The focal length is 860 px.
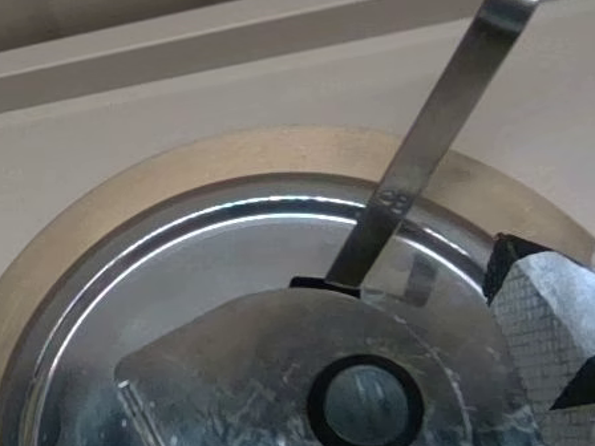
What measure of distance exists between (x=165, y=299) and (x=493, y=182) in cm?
14.3

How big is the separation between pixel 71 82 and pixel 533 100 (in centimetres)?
20.6

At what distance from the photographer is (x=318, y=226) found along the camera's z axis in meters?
0.384

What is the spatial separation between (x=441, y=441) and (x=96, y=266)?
0.524ft

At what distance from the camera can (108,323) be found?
1.200 ft

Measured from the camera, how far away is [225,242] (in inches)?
15.01

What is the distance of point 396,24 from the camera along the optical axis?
0.420m

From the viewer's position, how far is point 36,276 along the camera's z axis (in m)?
0.374

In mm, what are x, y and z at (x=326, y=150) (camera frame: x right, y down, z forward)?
(10, -31, 393)

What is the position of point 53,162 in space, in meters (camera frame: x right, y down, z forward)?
(-0.117, -0.030, 0.406)

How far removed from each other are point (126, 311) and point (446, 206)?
14.0cm

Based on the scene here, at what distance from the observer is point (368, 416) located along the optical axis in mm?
342

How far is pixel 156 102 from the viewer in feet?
1.360

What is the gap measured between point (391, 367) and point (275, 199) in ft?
0.289

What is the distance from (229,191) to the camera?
387 millimetres

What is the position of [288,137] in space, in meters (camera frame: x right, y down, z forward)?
(-0.006, -0.038, 0.397)

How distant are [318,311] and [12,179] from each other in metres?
0.161

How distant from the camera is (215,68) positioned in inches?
16.46
